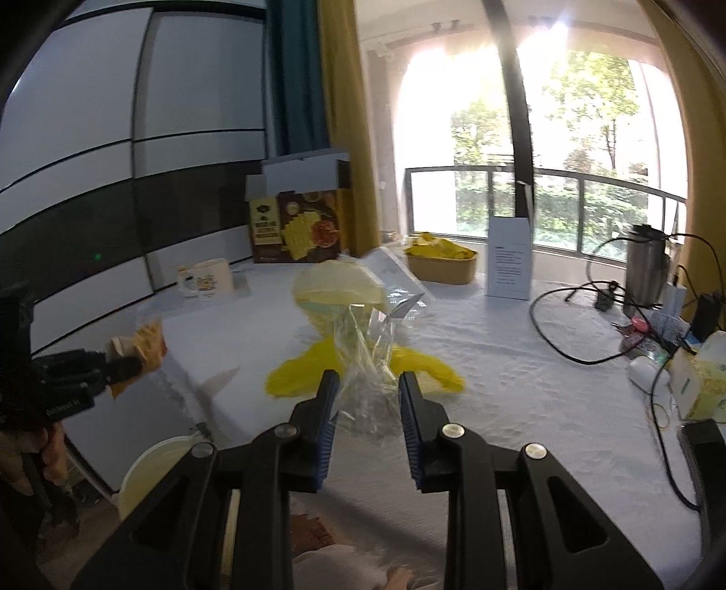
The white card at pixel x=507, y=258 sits 0.46 meters from the camera.
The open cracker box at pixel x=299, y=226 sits 0.79 meters from the camera.
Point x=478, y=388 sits 0.27 meters from the camera.
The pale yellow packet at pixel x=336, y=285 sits 0.27 meters from the camera.
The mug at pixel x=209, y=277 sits 0.57 meters from the camera.
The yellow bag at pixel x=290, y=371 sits 0.28 meters from the camera.
